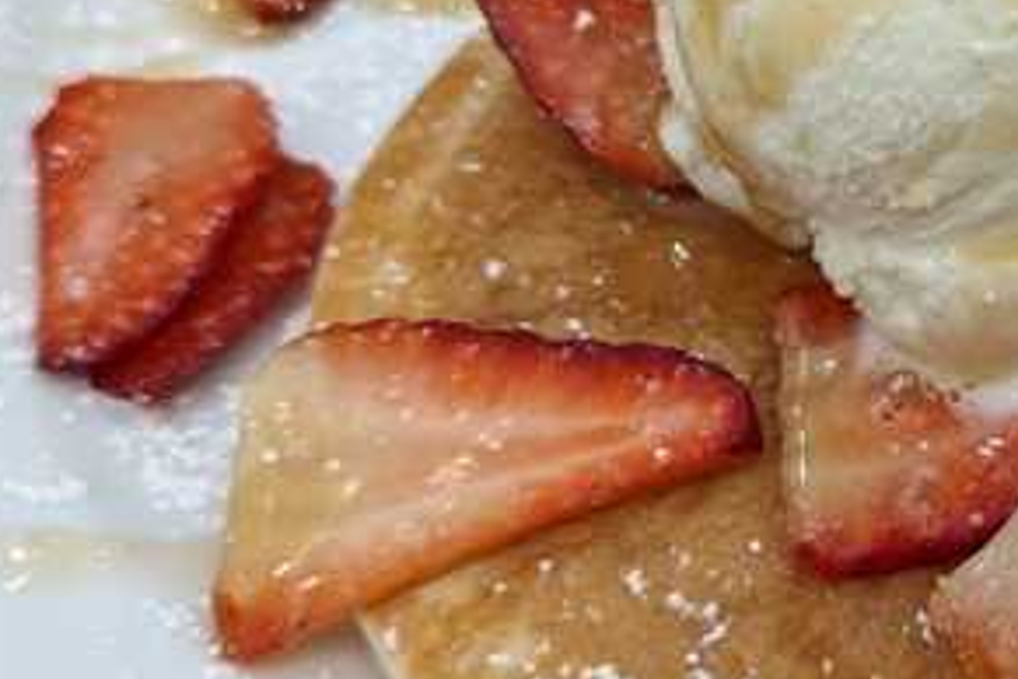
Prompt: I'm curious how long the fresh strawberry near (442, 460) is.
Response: Approximately 48 mm.

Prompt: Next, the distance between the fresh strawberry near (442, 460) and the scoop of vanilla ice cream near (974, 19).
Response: Approximately 64 mm.

